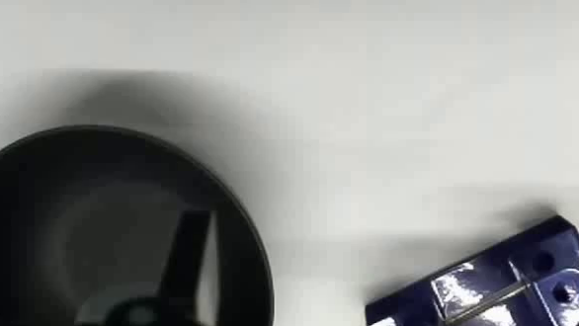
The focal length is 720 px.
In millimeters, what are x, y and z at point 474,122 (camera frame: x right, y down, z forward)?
(112, -24, 438)

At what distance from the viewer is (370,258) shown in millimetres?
450

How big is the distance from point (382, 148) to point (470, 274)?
94 mm

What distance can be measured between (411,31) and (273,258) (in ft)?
0.54

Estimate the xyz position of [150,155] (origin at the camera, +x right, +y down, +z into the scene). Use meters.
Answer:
(-0.081, -0.004, 0.427)

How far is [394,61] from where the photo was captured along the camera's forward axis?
1.441ft

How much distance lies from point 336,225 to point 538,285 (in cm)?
12.6

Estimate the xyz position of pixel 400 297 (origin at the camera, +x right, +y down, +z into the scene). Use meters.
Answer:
(0.069, 0.084, 0.446)

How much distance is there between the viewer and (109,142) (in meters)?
0.41

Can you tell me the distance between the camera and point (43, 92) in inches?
18.16

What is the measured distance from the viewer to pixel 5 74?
46.1cm

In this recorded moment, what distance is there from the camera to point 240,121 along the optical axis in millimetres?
452

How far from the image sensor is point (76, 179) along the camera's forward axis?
0.44 m

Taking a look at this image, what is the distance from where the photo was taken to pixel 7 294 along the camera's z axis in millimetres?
448

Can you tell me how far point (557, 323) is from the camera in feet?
1.38

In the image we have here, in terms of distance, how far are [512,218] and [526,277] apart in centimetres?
3.7

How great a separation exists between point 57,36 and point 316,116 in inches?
6.53

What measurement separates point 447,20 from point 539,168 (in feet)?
0.34
